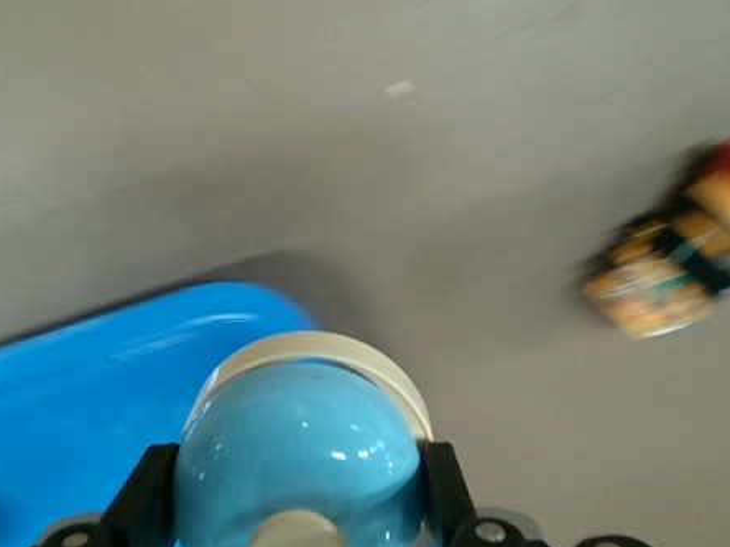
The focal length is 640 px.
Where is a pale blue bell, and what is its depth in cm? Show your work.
Position in the image: (296, 485)
Edge pixels: (175, 472), (422, 481)
Apparent size = sqrt((422 - 175)^2 + (481 - 472)^2) = 247 px
True size: about 5.4 cm
Depth = focal length * true size / apparent size = 640 * 5.4 / 247 = 14.0 cm
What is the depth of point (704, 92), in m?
0.244
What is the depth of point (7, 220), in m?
0.264
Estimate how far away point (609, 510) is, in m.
0.285
